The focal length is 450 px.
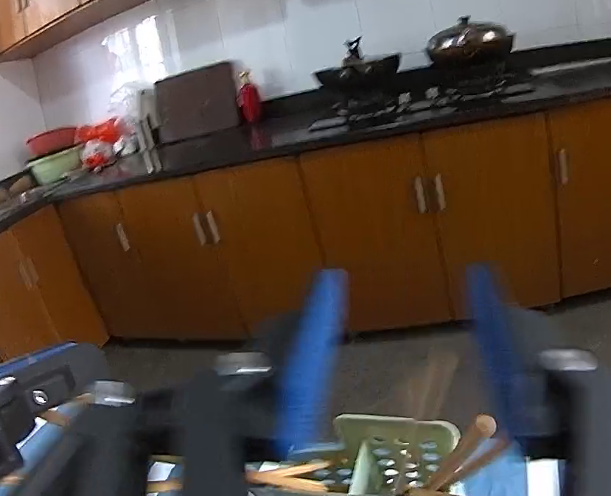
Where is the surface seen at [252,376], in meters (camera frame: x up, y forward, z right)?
(-0.026, 0.088, -0.011)

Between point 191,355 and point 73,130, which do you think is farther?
point 73,130

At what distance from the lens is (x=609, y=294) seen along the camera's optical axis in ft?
4.474

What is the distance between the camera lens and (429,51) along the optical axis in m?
1.369

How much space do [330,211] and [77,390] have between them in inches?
50.96

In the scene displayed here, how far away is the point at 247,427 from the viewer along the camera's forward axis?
7.9 centimetres

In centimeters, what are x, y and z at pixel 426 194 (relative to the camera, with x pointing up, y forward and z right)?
(15.7, 132.7, 36.2)

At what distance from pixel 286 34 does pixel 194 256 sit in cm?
97.8

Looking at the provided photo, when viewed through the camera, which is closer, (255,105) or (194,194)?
(194,194)

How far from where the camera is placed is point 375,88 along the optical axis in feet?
4.773

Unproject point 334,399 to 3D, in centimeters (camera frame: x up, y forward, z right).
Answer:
(-49.1, 141.5, 7.3)

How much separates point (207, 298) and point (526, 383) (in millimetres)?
1715

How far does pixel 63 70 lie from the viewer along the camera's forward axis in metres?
2.181

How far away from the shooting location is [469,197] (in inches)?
51.13

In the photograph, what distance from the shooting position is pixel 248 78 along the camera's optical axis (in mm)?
1842

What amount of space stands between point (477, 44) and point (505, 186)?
1.535 ft

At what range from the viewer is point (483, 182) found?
4.153 feet

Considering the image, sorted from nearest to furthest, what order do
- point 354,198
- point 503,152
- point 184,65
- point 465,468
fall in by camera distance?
point 465,468 → point 503,152 → point 354,198 → point 184,65

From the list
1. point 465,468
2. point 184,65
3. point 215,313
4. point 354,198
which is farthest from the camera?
point 184,65

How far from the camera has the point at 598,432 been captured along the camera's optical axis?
0.059 metres

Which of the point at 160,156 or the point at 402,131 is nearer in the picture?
the point at 402,131

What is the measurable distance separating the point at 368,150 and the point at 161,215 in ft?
2.622

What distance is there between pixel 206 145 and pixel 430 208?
90.9 cm
